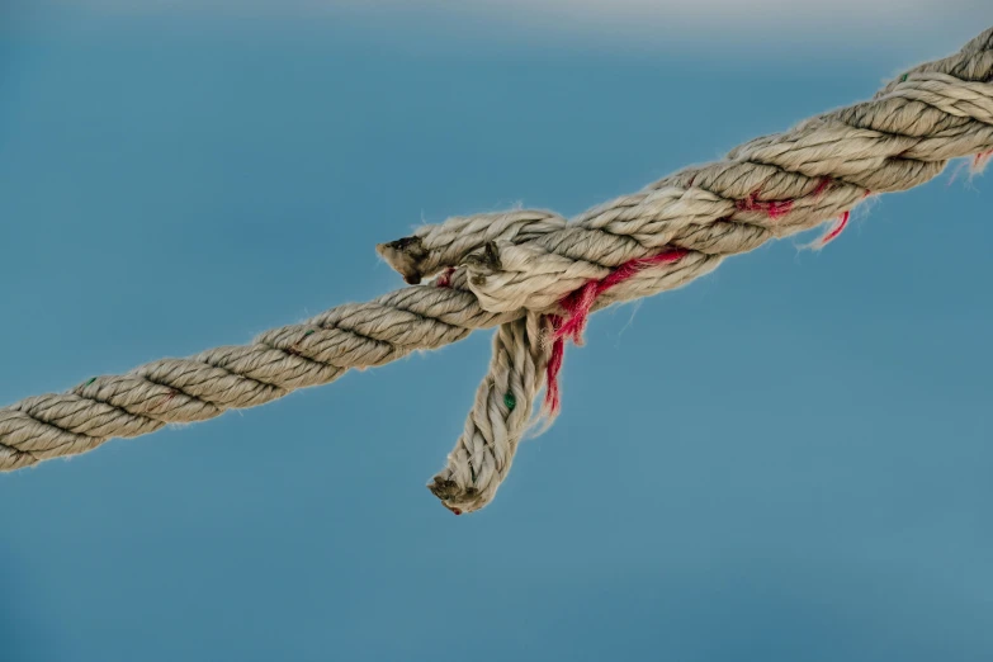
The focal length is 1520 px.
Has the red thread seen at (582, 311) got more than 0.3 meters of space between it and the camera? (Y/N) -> Y
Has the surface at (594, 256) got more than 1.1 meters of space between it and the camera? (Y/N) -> N
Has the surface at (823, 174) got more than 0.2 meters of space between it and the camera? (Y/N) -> Y
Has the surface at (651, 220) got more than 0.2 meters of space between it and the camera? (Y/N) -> Y
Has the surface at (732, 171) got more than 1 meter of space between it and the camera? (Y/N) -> N
